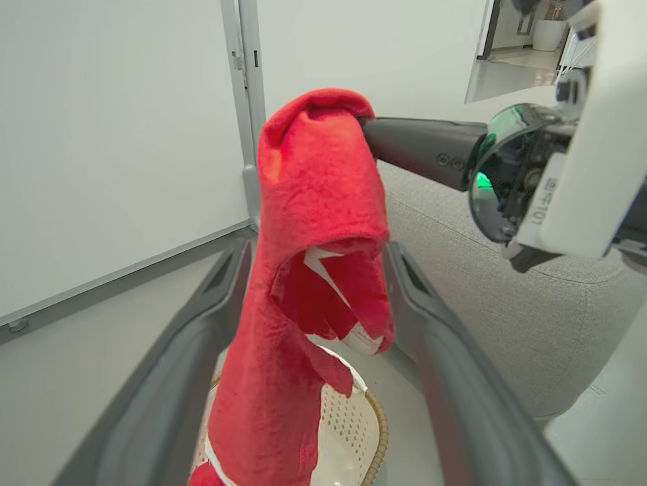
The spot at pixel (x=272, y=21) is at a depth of 718 mm.
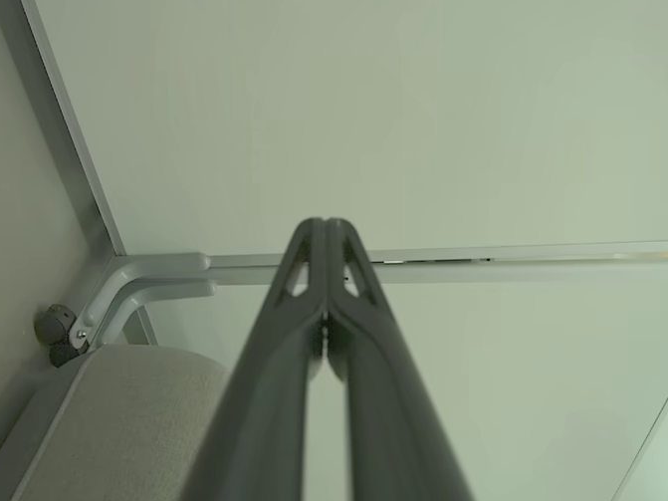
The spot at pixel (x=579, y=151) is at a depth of 770 mm.
